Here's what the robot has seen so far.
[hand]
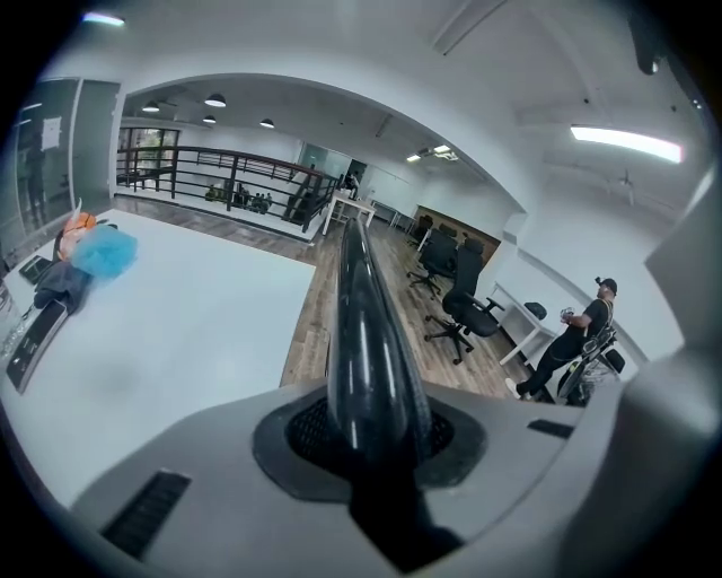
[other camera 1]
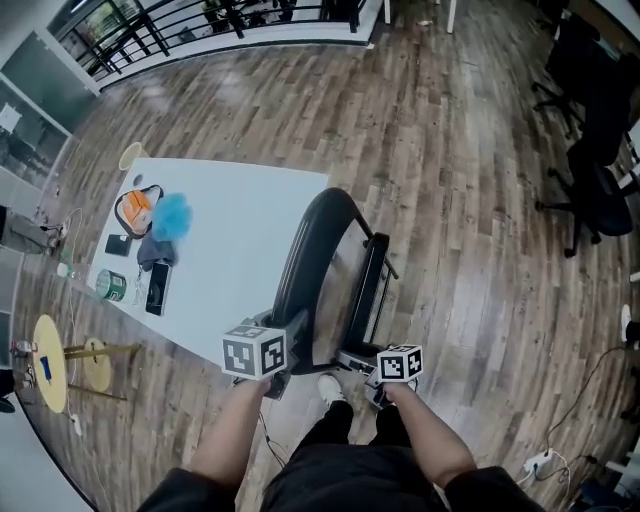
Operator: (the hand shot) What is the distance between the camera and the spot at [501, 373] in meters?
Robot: 1.83 meters.
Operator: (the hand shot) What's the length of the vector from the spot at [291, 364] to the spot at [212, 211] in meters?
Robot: 3.08 meters.
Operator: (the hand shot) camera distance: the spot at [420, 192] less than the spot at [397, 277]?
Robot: Nope.
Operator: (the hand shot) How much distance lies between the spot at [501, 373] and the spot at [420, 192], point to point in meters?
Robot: 6.56 meters.
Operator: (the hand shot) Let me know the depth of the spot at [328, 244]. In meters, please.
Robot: 2.96 meters.
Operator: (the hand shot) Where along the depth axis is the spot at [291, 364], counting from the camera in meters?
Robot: 1.01 meters.
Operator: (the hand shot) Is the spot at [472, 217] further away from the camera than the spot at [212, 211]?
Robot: Yep.
